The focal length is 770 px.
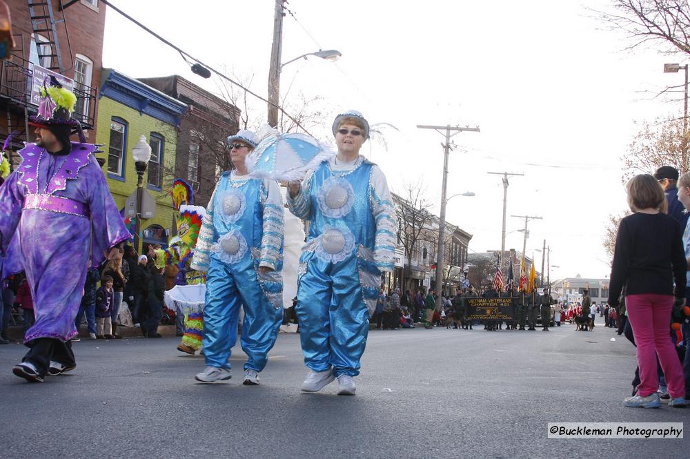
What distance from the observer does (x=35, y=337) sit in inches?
224

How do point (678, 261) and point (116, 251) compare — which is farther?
point (116, 251)

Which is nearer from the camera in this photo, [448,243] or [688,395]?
[688,395]

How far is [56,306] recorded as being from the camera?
19.0 ft

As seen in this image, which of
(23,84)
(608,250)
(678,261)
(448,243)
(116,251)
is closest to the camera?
(678,261)

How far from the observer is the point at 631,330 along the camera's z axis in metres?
5.78

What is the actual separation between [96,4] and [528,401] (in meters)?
22.1

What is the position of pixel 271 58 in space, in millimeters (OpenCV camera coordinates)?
(-1833, -4268, 19188)

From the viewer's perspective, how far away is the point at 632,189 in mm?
5477

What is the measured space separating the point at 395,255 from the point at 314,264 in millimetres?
592

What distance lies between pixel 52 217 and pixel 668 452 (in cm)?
455

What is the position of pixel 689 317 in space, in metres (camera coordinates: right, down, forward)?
(2.42, 0.62, 5.41)

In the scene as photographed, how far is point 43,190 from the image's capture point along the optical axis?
235 inches

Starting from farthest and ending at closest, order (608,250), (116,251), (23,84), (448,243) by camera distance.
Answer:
(448,243) → (608,250) → (23,84) → (116,251)

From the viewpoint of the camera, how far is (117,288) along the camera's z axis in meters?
13.5

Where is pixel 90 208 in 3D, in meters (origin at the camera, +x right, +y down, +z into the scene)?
(-2.03, -0.17, 6.14)

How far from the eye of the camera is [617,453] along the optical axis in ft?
11.7

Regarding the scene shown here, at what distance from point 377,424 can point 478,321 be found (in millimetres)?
28164

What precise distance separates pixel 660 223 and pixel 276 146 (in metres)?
2.75

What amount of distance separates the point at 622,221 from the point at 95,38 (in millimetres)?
21393

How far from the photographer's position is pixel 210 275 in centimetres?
624

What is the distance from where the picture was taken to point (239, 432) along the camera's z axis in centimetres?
382
